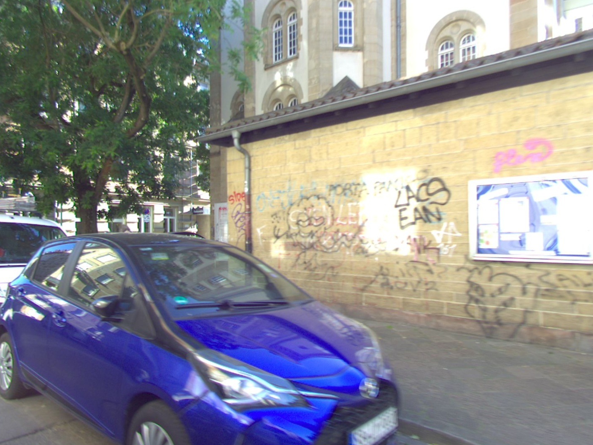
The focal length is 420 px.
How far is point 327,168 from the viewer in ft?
23.4

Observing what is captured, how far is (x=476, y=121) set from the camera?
564cm

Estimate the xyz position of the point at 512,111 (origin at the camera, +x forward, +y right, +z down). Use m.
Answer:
(5.39, 2.70, -1.35)

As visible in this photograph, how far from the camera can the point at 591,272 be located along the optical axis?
486 cm

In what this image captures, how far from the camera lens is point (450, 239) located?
584 centimetres

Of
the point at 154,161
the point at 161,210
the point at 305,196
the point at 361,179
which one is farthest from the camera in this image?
the point at 161,210

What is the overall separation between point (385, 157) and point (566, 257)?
2666mm

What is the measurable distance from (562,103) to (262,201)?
493cm

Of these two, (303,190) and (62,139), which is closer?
(303,190)

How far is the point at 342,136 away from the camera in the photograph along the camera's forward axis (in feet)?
22.8

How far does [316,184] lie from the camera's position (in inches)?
286

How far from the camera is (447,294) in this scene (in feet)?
19.1

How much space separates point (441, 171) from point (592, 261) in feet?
6.65

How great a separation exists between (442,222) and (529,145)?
1.40 metres

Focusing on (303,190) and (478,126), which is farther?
(303,190)

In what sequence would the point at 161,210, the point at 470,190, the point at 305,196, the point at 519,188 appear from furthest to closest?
the point at 161,210
the point at 305,196
the point at 470,190
the point at 519,188

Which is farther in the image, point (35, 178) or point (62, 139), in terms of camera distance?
point (35, 178)

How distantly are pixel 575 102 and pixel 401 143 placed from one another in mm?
2127

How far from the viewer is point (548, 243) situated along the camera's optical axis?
516cm

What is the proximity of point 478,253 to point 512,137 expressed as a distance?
1488mm

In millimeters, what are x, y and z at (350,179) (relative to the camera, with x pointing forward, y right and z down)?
(6854, 875, -683)

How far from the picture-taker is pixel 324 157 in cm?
716

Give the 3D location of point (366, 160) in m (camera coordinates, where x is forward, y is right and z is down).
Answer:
(6.65, 1.10, -0.95)
